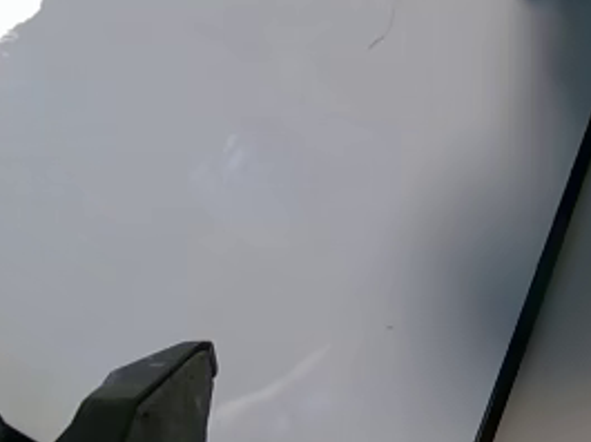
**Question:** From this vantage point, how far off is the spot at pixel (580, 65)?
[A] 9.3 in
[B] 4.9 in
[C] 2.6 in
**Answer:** [B] 4.9 in

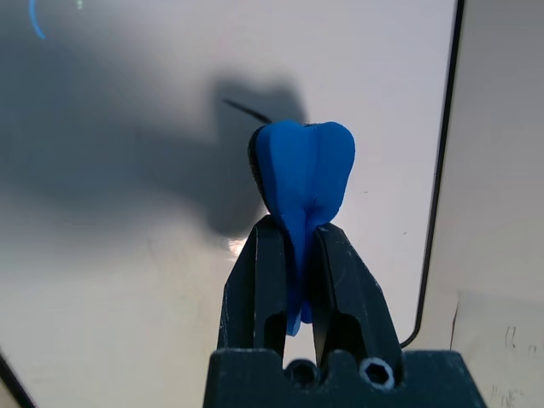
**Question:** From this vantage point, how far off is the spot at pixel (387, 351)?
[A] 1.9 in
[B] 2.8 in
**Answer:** [B] 2.8 in

